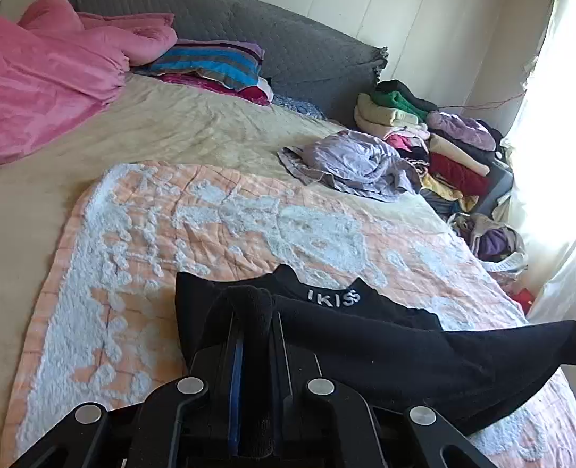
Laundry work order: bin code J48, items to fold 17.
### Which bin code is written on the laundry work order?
The bin code on the work order is J48.

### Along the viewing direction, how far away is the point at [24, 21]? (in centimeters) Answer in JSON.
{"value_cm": 77.6}

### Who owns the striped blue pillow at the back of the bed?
Can't tell from the photo.

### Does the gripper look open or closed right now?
The gripper looks closed, with its fingertips close together.

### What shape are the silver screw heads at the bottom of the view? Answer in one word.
Round

